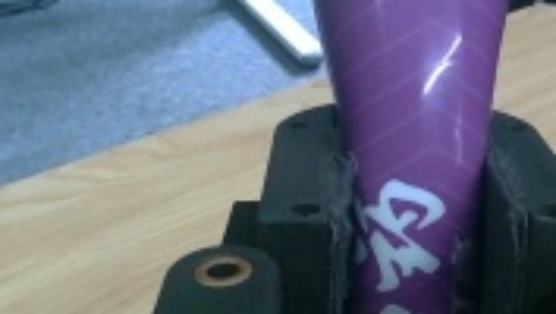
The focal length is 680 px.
Q1. i need the depth for the spot at (86, 29)
I need it in inches. No need to be exact.
A1. 69 inches

Q2. Would the tube located at (409, 205) be more than 2.3 inches from the camera in this shot? Yes or no?
A2. yes

Q3. What's the z-distance of the spot at (403, 290) from the camera? I need it in inches. No need to be exact.
A3. 3 inches

Q4. What's the distance from my viewpoint to the spot at (403, 205)? I need it in inches. No need to be exact.
A4. 3 inches

Q5. So how far is the spot at (403, 290) from the spot at (221, 309)? I need it in inches. No need to be exact.
A5. 1 inch

Q6. I'd like the distance from the camera to the spot at (369, 10). I need it in inches. No need to be exact.
A6. 3 inches

